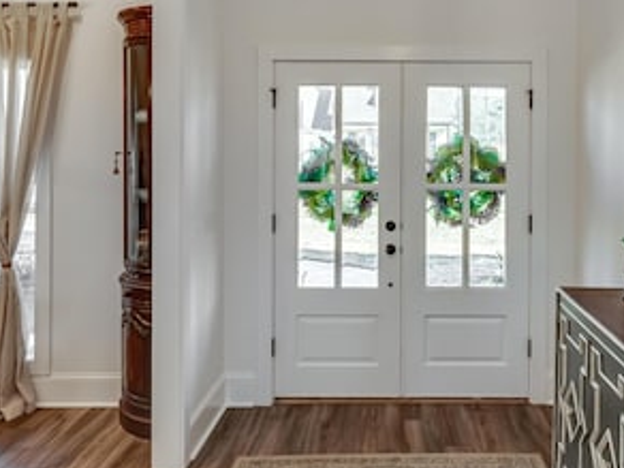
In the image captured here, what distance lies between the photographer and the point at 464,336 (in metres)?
3.98

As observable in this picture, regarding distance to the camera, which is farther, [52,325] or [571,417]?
[52,325]

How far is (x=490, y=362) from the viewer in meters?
3.99

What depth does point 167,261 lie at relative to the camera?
3.23m

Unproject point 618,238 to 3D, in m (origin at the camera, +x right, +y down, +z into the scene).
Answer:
(1.52, 0.02, 3.07)

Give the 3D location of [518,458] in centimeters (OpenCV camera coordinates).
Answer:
(103, 110, 328)

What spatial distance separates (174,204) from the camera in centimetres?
320

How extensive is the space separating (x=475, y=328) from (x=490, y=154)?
1057 mm

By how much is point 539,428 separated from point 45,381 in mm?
2880

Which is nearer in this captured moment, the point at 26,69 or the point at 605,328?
the point at 605,328

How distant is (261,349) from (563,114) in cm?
230

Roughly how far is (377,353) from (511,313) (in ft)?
2.80

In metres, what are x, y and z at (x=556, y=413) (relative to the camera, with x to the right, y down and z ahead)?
(0.98, 0.70, 2.59)

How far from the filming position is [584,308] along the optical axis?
88.9 inches

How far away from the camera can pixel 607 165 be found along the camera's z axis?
3192 millimetres

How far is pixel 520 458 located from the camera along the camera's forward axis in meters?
3.28

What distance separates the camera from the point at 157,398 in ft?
11.0

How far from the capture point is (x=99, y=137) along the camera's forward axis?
158 inches

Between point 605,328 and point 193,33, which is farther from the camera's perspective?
point 193,33

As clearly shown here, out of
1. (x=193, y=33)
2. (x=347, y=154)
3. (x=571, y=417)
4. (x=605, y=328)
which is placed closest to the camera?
(x=605, y=328)

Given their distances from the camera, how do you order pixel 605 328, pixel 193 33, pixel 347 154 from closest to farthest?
pixel 605 328 → pixel 193 33 → pixel 347 154

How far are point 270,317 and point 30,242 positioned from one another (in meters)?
1.50

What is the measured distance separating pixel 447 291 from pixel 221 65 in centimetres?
192
